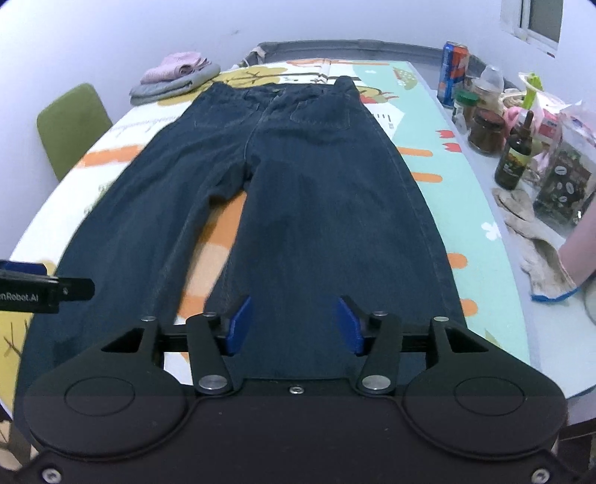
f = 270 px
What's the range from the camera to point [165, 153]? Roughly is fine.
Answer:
I'd estimate 45 cm.
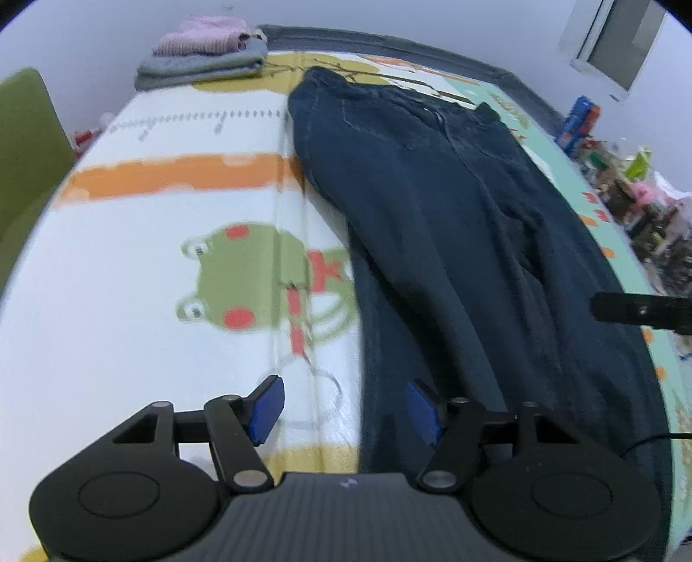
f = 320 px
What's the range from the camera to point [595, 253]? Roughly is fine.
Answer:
I'd estimate 36 cm.
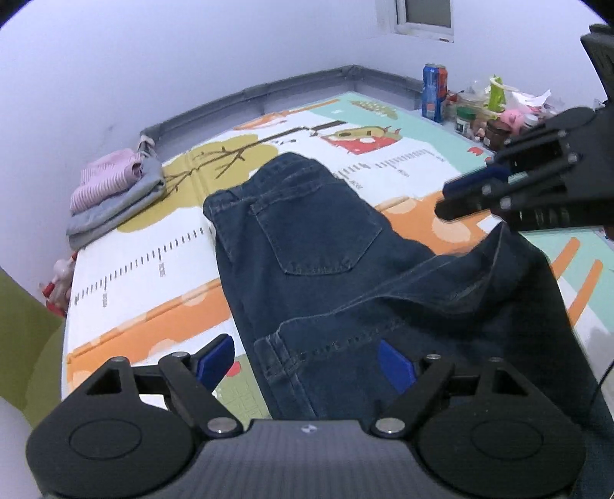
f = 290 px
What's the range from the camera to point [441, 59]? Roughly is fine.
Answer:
I'd estimate 112 cm.
